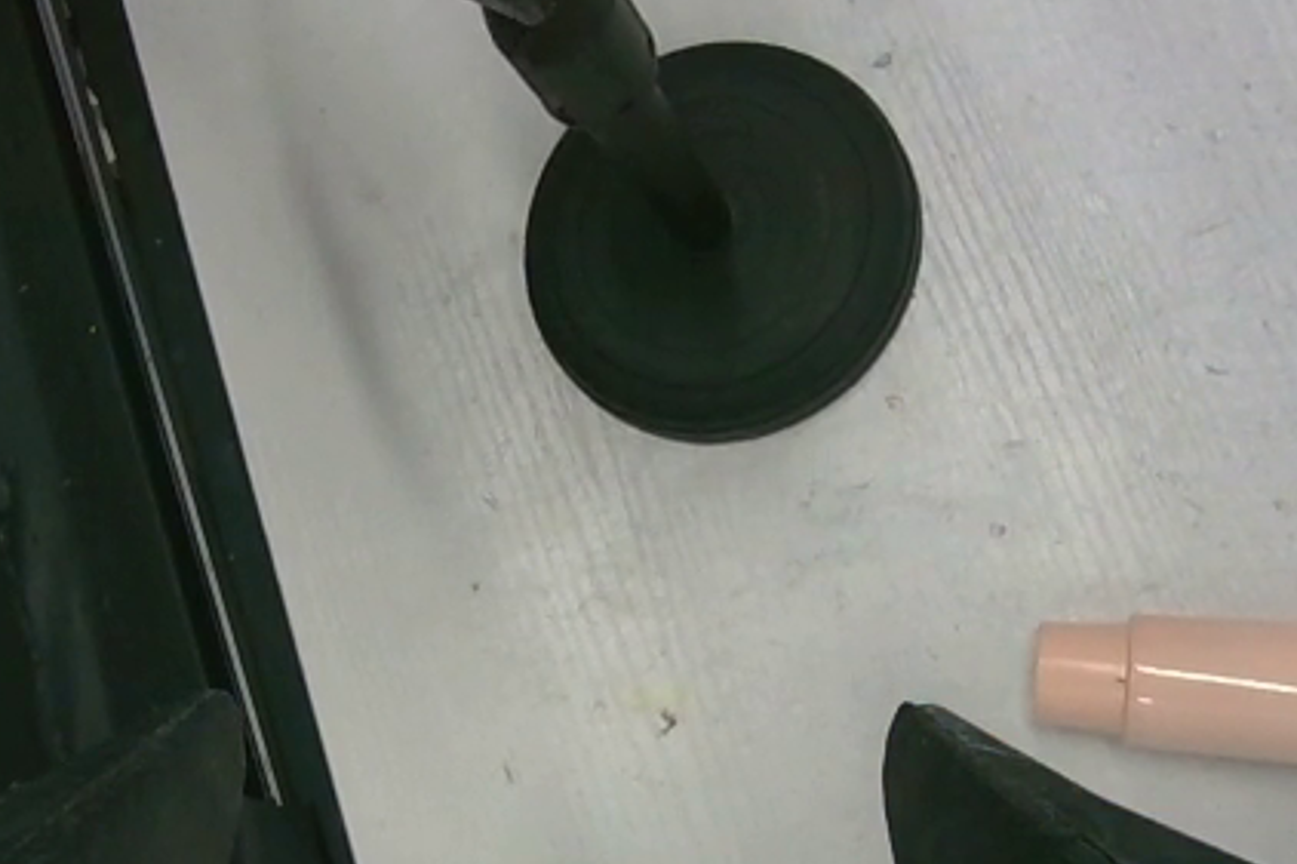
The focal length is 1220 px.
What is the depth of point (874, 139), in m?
0.316
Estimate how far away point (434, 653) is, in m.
0.360
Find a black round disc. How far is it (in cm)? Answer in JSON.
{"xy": [702, 345], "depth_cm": 32.8}
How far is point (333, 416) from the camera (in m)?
0.376
